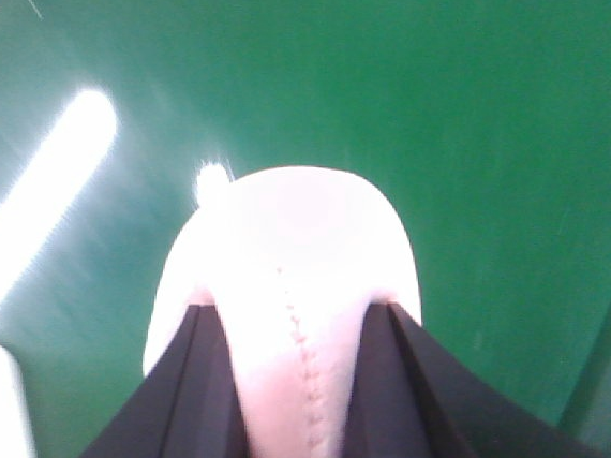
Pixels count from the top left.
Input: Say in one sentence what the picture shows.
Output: A close, blurry view shows a whitish-pink object between dark gripper fingers against a green background.
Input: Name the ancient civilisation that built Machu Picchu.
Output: The Inca
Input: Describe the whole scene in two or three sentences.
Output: A pale, pinkish-white object with a rounded top and a line of small reddish marks sits between the dark fingers of a gripper. Behind it is a smooth green surface with a bright white streak at the left. The view is somewhat blurry.
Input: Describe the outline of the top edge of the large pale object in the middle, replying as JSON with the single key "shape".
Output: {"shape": "rounded"}
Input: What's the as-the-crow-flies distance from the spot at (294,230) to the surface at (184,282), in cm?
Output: 2.5
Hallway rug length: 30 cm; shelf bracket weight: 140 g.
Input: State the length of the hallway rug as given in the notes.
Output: 30 cm
